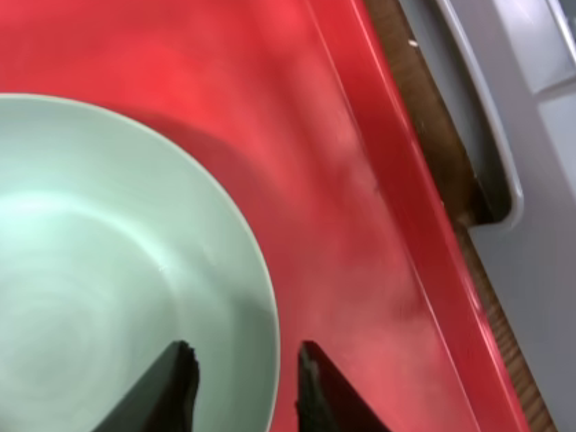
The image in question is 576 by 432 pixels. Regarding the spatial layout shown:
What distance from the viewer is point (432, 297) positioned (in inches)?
8.14

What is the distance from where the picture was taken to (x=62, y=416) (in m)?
0.131

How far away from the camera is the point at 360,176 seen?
194mm

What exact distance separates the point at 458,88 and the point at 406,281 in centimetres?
8.7

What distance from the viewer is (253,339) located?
0.417 ft

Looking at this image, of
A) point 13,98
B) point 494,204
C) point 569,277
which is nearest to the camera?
point 13,98

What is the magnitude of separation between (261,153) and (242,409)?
0.305 ft

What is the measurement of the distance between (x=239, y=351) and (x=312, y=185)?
0.259 feet

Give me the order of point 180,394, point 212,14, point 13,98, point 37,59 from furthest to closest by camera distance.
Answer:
point 212,14 → point 37,59 → point 13,98 → point 180,394

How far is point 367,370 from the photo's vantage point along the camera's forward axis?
0.192 metres

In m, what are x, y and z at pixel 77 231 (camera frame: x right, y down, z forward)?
(-0.064, 0.005, 0.130)

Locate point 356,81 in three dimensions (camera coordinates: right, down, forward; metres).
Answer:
(0.028, -0.056, 0.190)

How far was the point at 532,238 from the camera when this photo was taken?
0.198 metres

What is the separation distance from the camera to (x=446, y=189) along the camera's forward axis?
213mm

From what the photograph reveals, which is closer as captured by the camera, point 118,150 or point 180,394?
point 180,394

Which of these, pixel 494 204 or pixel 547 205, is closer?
pixel 547 205

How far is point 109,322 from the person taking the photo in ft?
0.445

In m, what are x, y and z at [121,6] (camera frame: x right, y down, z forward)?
(-0.059, -0.075, 0.153)

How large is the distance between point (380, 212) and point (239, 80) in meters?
0.082

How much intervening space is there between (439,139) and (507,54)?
0.051 m

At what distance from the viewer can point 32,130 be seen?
4.31 inches

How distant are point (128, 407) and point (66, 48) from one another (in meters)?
0.128
